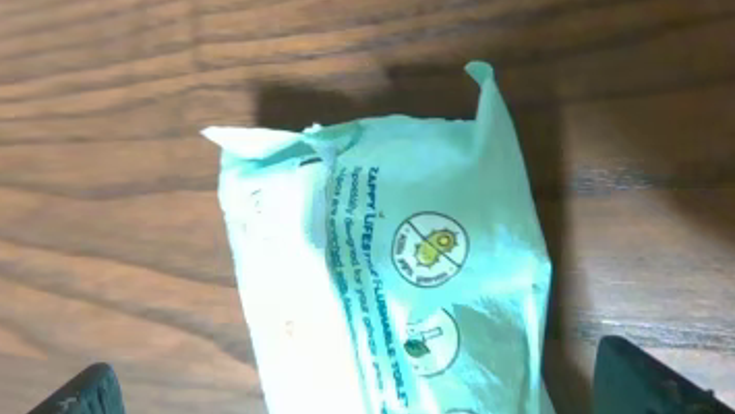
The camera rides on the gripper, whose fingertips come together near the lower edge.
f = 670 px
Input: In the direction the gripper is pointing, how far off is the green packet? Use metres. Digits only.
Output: 0.029
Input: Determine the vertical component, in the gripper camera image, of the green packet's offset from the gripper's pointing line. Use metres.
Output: 0.004 up
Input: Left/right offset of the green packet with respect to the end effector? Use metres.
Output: 0.010 right
